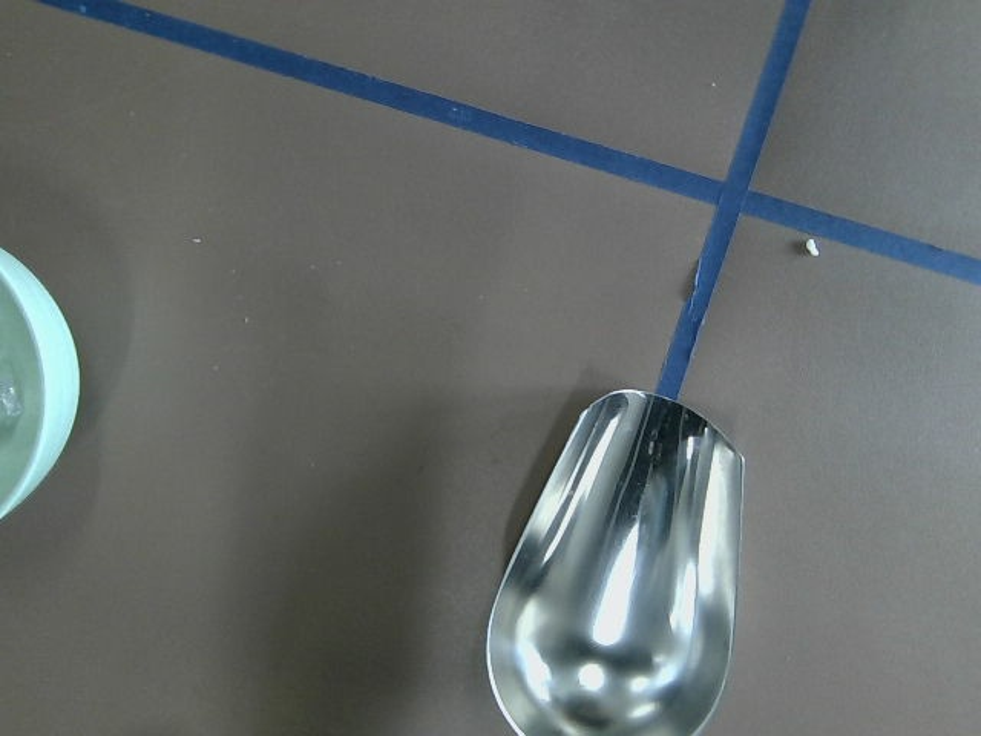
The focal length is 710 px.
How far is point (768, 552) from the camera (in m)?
0.315
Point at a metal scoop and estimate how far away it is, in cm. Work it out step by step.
Position in the image: (615, 612)
Edges: (512, 558), (736, 574)
Apparent size = sqrt((736 - 512)^2 + (574 - 558)^2) = 225 px
Physical size ≈ 9.5 cm
Distance from the camera = focal length * physical size / apparent size = 710 * 9.5 / 225 = 30.0 cm
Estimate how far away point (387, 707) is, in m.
0.325
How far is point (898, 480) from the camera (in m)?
0.311
